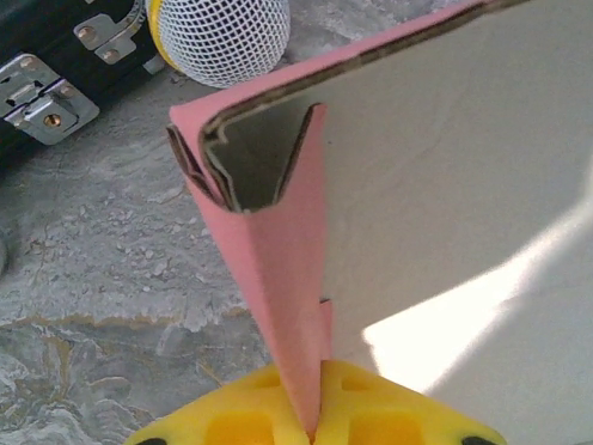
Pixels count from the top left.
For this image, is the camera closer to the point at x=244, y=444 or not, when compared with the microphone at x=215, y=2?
yep
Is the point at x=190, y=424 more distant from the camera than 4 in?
nope
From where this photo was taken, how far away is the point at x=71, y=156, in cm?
about 20.4 cm
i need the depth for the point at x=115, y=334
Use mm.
about 177 mm
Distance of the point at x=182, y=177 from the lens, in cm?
about 18.9 cm
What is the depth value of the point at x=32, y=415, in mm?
about 176 mm
